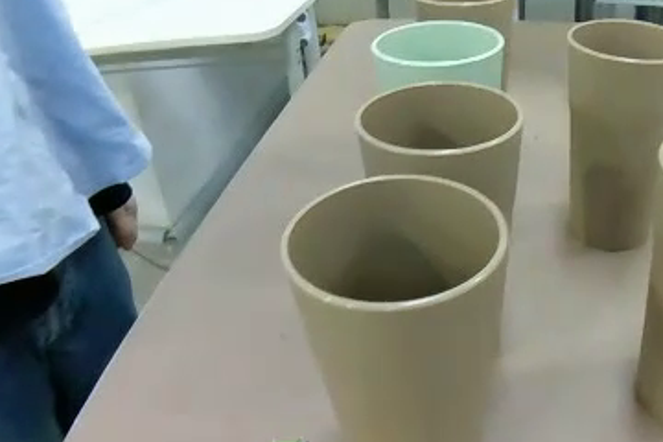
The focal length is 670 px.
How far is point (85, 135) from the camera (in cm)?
52.6
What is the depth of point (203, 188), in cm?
243.7
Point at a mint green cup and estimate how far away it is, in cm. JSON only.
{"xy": [441, 45], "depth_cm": 47.0}
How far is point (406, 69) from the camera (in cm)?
40.6
